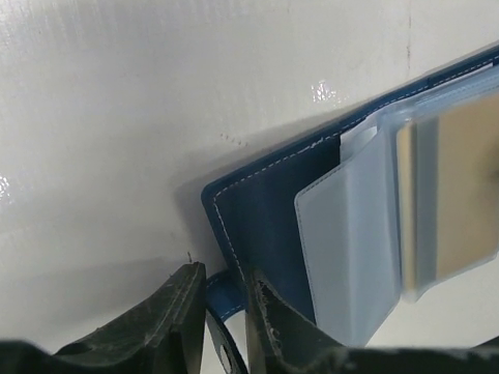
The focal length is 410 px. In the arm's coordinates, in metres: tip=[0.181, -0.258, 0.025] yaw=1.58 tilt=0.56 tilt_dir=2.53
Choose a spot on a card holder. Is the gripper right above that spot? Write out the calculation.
Card holder: pixel (416, 207)
Spot straight below the gripper: (218, 261)
Gap right in the image ≈ 0.090 m
Gap up in the image ≈ 0.011 m
Image right, in the arm's axes = (cos(yaw), sin(yaw)) = (cos(1.58), sin(1.58)) = (-0.009, 1.000)
Image up, in the arm's axes = (-sin(yaw), cos(yaw)) = (-1.000, -0.009)
Move = gap right · image right + gap up · image up = 0.090 · (-0.009, 1.000) + 0.011 · (-1.000, -0.009) = (-0.012, 0.090) m
Goal = tip + move = (0.181, -0.258) + (-0.012, 0.090) = (0.169, -0.168) m
Length of the move = √((-0.012)² + 0.090²) = 0.091 m
Lined up (within 0.02 m)? 0.091 ≥ 0.02, so no
